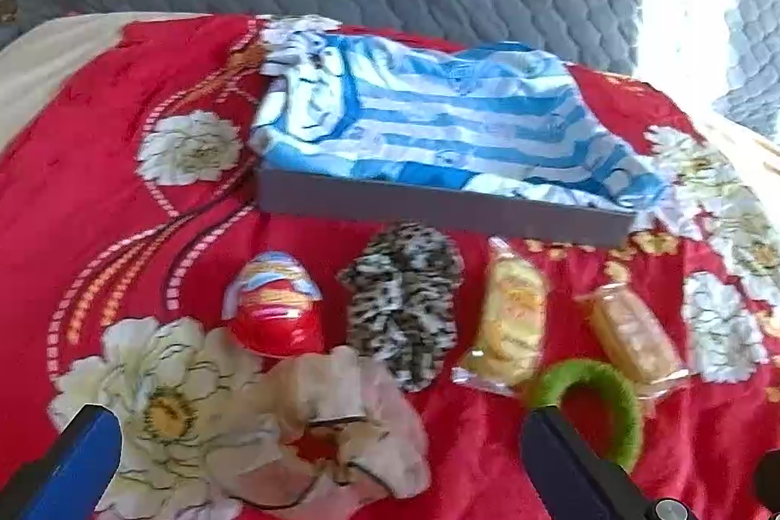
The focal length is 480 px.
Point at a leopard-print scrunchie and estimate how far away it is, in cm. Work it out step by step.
Location: (401, 298)
Opposite edges: (348, 302), (454, 312)
Size in pixels = sqrt((454 - 348)^2 + (312 - 302)^2) = 106 px
Actual size: about 6.4 cm
Distance = focal length * actual size / size in pixels = 480 * 6.4 / 106 = 29.0 cm
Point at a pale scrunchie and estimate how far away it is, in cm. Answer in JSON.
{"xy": [377, 437], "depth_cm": 20.5}
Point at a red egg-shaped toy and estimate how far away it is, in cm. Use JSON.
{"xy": [274, 309], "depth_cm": 26.5}
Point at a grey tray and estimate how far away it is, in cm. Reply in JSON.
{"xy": [440, 204], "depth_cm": 33.9}
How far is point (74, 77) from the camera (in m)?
0.500
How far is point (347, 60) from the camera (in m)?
0.466
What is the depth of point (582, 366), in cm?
25.9
